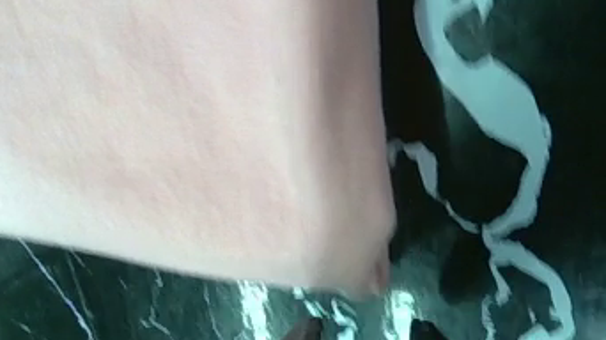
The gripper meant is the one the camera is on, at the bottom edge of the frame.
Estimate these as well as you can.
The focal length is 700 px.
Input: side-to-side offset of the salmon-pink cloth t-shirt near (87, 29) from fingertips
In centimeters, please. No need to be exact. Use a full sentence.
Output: To be in line with the salmon-pink cloth t-shirt, the fingertips should slide 5 cm left.
